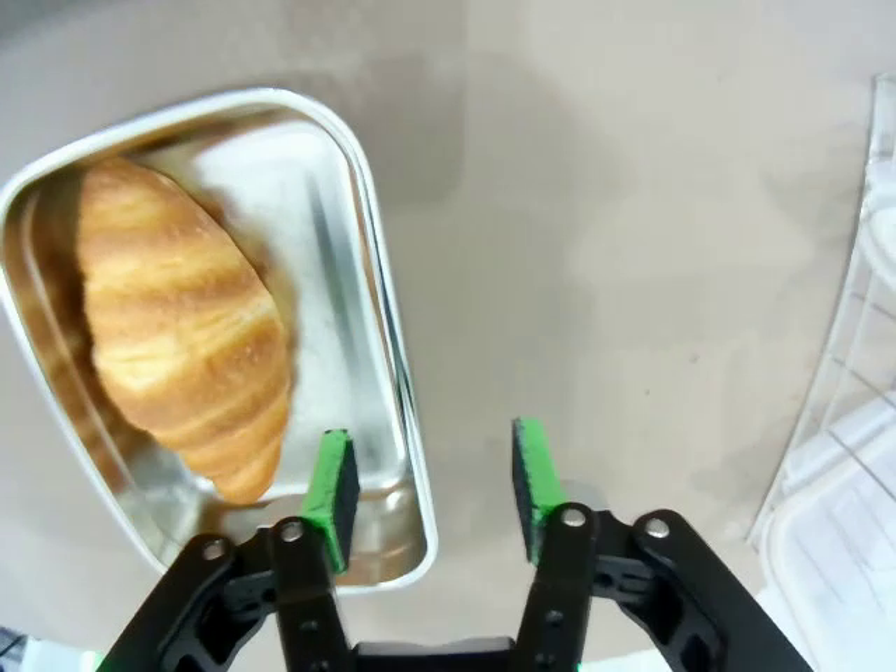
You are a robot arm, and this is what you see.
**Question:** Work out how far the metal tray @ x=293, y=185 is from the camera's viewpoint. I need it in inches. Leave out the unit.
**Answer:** 6.6

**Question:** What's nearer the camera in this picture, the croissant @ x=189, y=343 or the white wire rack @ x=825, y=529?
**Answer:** croissant

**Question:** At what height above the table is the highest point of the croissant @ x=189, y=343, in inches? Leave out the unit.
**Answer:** 1.9

